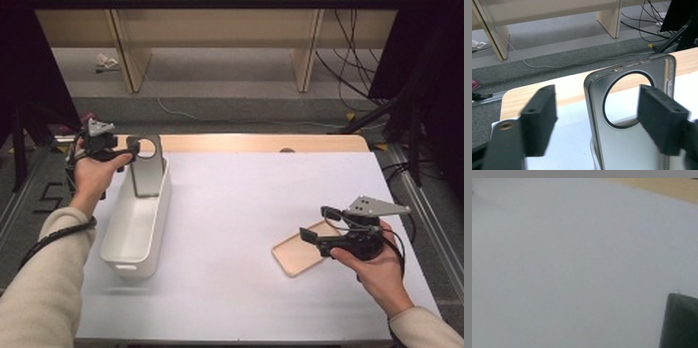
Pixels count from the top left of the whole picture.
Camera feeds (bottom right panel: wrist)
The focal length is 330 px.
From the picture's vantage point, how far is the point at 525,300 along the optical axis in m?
0.289

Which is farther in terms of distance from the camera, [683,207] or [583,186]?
[583,186]

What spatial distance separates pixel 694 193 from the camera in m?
0.471

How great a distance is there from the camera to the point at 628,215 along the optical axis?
39.4 cm

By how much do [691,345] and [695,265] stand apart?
249mm

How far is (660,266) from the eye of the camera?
325mm

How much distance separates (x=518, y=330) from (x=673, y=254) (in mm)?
166

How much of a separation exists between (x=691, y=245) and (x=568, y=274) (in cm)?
12.3

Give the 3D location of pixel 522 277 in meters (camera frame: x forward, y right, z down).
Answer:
(0.312, -0.060, 0.014)

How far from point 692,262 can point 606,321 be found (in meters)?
0.108

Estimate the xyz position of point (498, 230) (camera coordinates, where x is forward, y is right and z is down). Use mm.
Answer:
(374, -100, -38)

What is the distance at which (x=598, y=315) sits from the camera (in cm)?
27.8

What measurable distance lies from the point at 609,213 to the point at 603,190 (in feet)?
0.178

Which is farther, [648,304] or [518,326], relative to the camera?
[648,304]

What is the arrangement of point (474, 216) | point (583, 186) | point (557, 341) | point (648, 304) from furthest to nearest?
point (583, 186) → point (474, 216) → point (648, 304) → point (557, 341)

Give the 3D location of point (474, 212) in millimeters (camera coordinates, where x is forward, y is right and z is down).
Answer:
(406, -140, -65)

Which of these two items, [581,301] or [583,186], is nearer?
[581,301]

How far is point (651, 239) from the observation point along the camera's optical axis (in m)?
0.358

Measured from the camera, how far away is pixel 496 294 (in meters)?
0.295

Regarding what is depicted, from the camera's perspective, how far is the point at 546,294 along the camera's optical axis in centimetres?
29.6

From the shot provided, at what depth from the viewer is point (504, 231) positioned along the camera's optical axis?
371 mm

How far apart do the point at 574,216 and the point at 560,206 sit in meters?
0.030

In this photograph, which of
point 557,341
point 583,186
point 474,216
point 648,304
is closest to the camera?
point 557,341
